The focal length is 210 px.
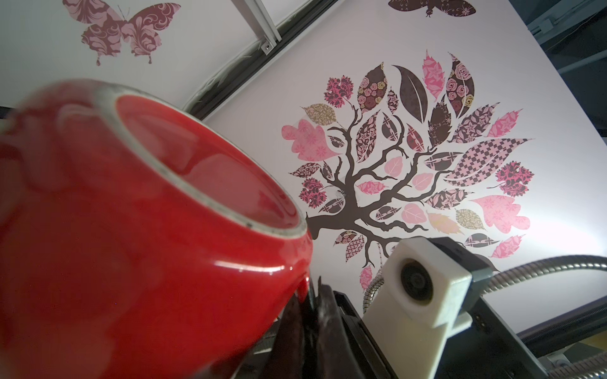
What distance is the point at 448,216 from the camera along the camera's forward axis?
59.3 cm

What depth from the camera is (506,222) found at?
567mm

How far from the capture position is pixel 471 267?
10.5 cm

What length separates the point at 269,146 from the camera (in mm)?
656

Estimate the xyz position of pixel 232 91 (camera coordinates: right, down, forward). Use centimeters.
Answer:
(-22.9, -25.8, 65.2)

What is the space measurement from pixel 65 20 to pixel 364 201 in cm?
68.6

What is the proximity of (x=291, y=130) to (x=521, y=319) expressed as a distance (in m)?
0.803

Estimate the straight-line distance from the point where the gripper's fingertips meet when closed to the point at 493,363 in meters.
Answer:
0.151

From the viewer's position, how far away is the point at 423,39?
1.863 ft

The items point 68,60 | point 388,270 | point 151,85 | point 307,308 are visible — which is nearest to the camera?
point 307,308

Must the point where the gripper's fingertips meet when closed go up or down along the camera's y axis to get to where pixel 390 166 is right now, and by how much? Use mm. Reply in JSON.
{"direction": "up", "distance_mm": 88}

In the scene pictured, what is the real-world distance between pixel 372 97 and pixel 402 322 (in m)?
0.577

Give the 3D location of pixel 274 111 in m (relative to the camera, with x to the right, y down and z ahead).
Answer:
(-0.100, -0.199, 0.647)

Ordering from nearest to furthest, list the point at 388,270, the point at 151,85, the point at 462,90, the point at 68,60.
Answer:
the point at 388,270 < the point at 68,60 < the point at 151,85 < the point at 462,90

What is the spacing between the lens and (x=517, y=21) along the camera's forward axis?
525 mm

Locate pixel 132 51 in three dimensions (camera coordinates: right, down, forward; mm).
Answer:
(-354, -244, 429)

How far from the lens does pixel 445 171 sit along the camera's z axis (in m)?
0.584

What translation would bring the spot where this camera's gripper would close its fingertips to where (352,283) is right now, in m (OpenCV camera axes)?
(0.140, 0.246, 0.559)

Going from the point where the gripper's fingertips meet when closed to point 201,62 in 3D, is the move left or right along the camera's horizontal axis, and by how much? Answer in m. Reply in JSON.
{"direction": "left", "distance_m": 0.280}

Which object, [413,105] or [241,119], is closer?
[413,105]

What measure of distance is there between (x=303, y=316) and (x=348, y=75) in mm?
635

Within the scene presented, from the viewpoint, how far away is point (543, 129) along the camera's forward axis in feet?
1.751

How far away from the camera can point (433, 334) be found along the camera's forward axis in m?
0.111

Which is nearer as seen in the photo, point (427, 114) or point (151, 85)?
point (151, 85)

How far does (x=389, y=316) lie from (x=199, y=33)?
60.6cm

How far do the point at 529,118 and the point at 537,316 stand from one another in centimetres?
49.3

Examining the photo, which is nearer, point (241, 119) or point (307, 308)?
point (307, 308)
